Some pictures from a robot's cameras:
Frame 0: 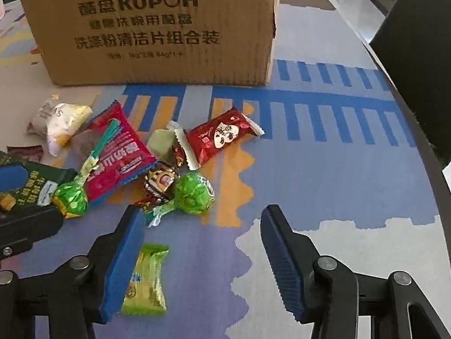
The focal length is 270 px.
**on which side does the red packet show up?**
Left.

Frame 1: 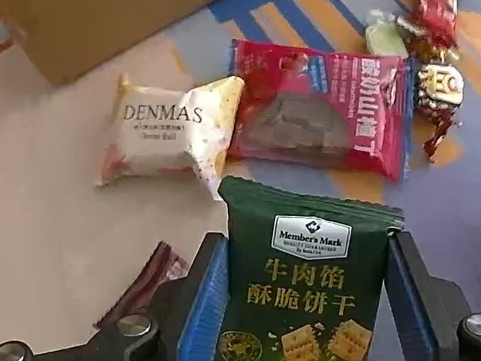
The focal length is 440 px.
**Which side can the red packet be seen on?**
Right.

